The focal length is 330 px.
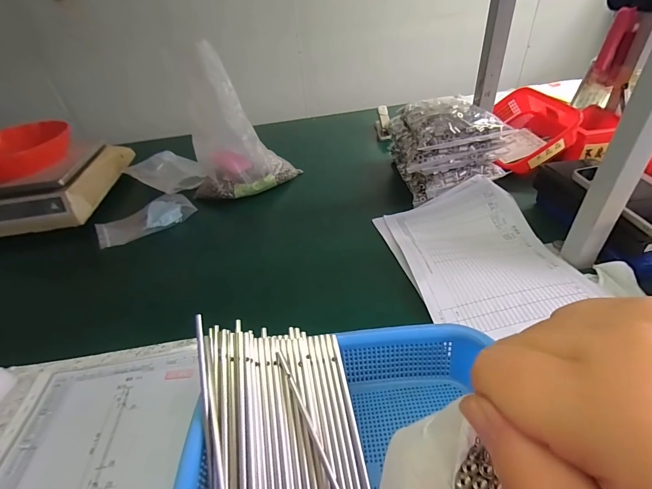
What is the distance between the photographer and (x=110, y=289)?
73.7 centimetres

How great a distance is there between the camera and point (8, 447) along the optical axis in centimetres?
33.8

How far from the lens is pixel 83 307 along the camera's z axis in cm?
70.2

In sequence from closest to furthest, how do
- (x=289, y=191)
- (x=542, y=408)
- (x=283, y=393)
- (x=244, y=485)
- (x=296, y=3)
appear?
(x=542, y=408)
(x=244, y=485)
(x=283, y=393)
(x=289, y=191)
(x=296, y=3)

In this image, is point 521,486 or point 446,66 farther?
point 446,66

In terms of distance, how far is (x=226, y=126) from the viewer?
62.0 cm

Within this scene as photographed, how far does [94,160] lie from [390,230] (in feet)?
2.034

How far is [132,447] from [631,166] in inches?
23.89

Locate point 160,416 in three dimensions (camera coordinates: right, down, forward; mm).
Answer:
(-178, 185, 358)

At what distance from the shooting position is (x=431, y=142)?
0.550 metres

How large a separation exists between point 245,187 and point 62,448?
487 mm

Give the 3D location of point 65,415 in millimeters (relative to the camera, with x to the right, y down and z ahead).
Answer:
(-282, 186, 361)

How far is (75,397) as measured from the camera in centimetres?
37.6

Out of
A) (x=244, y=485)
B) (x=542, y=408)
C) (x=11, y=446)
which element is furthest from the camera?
(x=11, y=446)

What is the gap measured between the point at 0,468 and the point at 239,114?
576mm

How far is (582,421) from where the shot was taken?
0.086m

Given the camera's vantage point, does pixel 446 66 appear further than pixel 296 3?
Yes

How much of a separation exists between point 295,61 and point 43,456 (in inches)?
60.27

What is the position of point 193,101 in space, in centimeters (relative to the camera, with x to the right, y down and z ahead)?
(-25.5, -27.4, 63.8)

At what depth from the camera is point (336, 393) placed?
1.021ft

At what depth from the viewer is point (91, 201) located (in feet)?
2.161

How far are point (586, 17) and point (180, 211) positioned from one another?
168.9 cm

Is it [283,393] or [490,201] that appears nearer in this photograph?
[283,393]
